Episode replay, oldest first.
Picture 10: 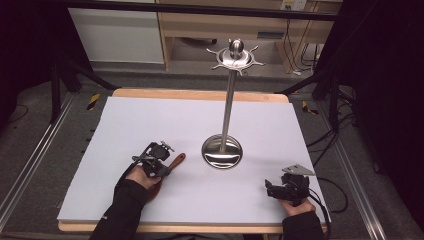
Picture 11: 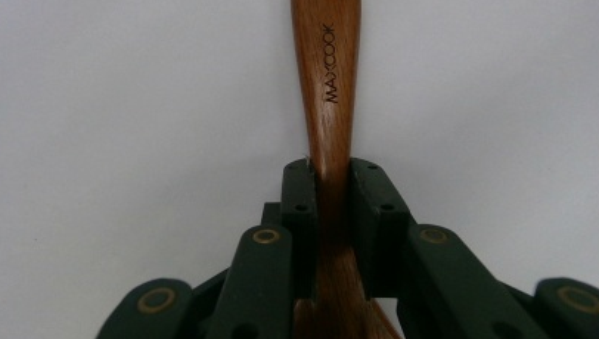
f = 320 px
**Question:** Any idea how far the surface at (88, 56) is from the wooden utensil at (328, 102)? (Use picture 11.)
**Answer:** Approx. 8.7cm

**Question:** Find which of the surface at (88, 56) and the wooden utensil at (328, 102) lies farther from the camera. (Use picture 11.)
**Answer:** The surface at (88, 56)

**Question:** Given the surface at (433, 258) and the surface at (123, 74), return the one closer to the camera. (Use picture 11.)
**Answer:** The surface at (433, 258)

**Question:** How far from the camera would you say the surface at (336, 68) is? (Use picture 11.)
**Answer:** Approx. 8.9cm

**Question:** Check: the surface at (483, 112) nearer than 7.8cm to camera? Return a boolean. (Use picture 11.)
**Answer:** False

